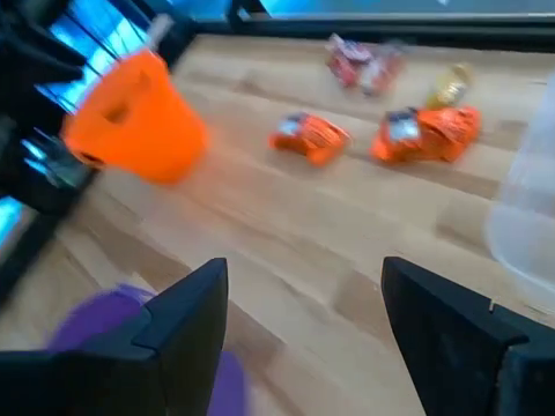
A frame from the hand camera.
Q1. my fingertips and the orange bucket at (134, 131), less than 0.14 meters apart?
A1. No.

